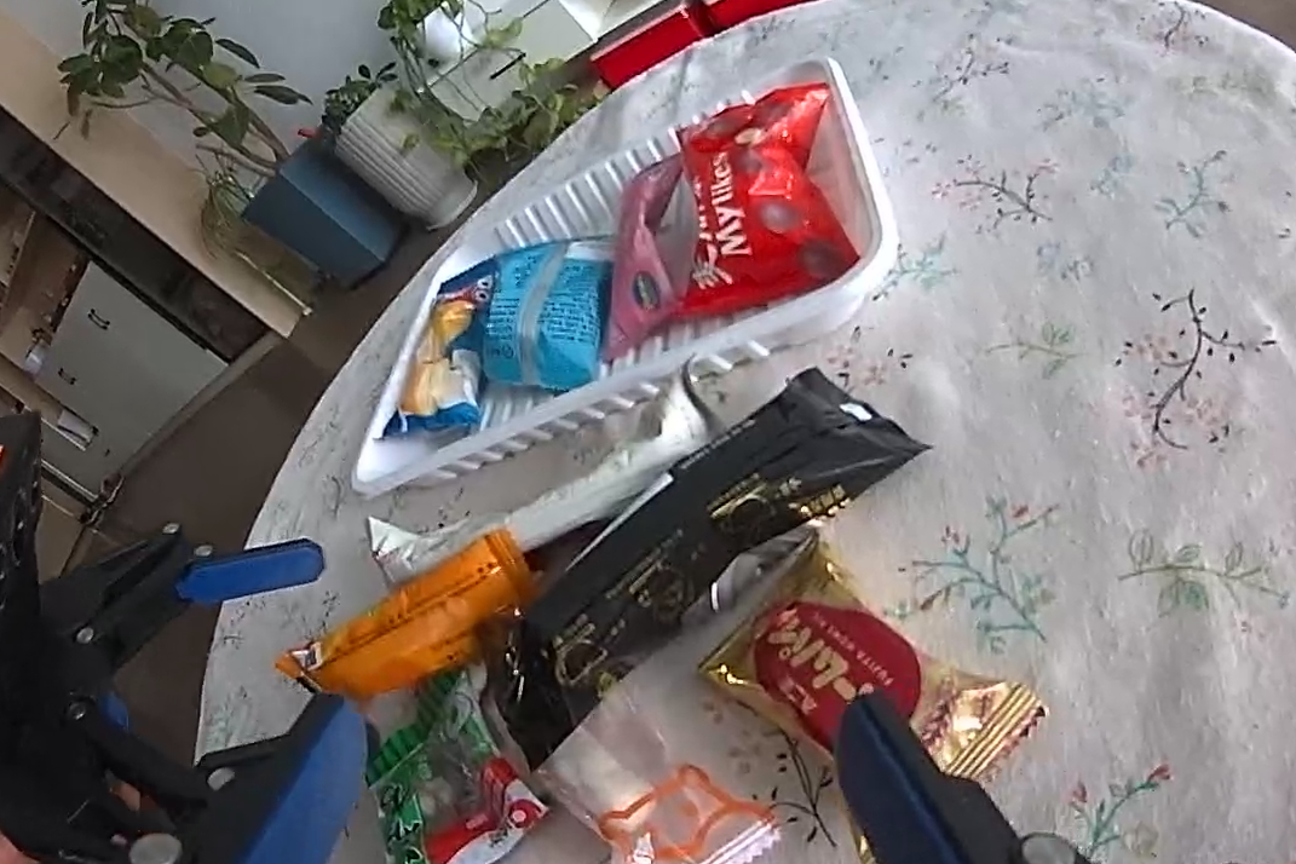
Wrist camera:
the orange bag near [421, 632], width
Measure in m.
0.031

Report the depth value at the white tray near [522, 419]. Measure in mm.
291

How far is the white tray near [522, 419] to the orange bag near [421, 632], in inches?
3.8

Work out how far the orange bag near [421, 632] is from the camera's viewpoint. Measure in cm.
24.3

